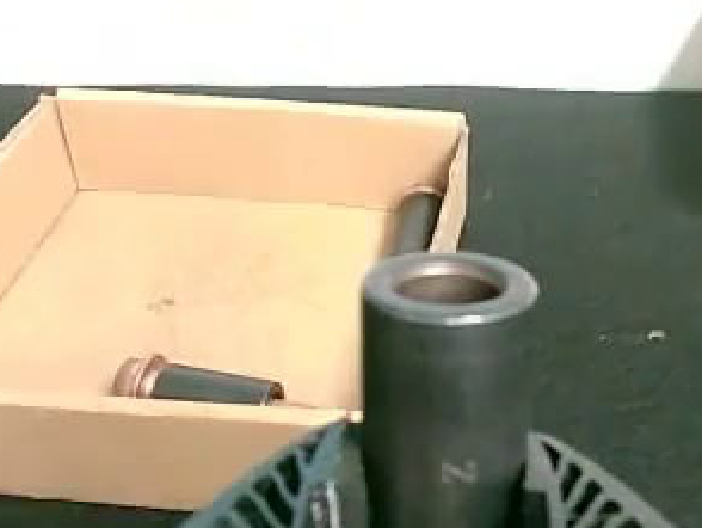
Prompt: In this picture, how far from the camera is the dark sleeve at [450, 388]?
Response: 113 mm

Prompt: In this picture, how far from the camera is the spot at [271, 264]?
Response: 396 mm

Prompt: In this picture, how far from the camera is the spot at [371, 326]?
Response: 116 mm

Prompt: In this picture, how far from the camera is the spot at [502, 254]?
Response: 391 mm

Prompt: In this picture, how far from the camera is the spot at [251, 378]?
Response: 333 mm

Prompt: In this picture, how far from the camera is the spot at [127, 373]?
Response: 338 mm

